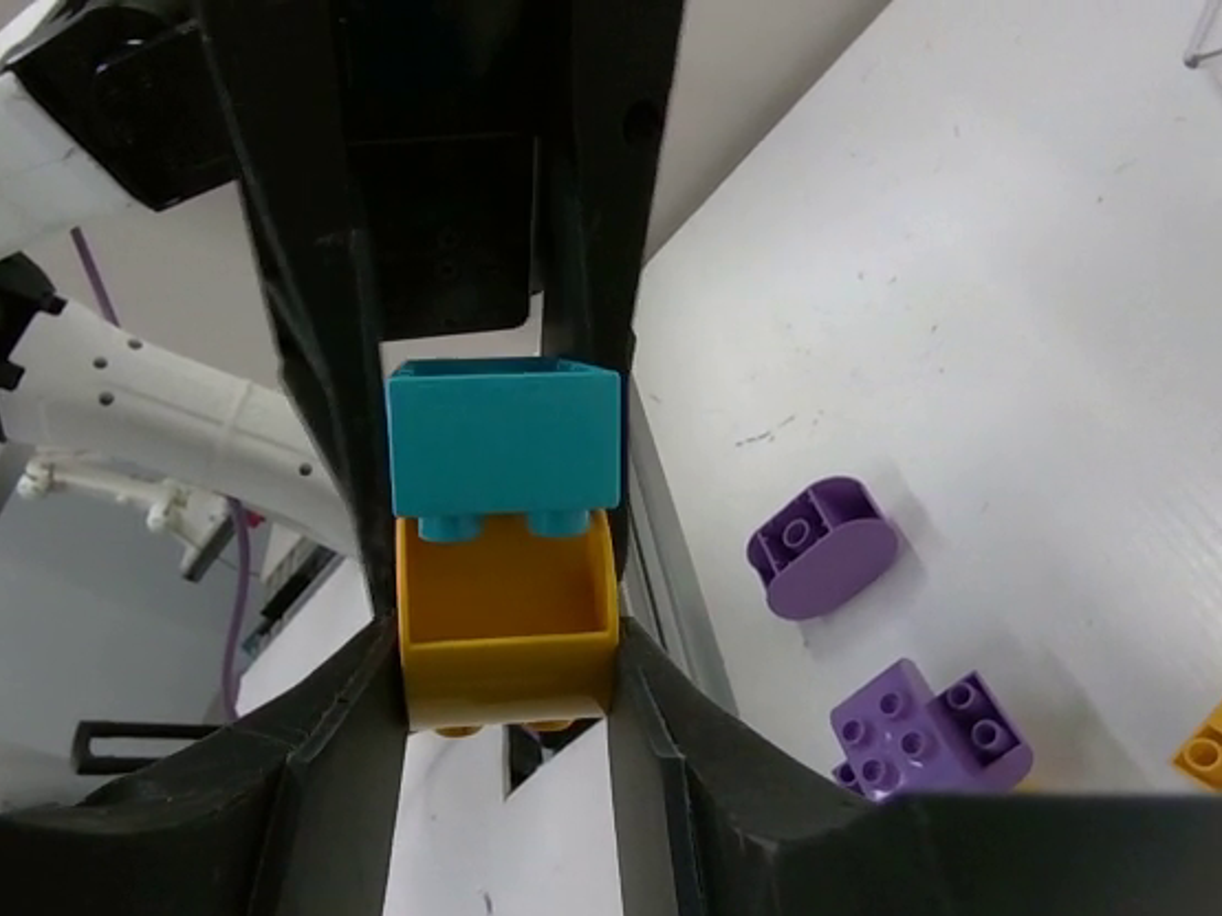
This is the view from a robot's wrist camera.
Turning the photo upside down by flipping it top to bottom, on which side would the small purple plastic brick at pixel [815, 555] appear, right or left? right
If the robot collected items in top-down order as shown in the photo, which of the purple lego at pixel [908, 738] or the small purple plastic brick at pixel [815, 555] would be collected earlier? the small purple plastic brick
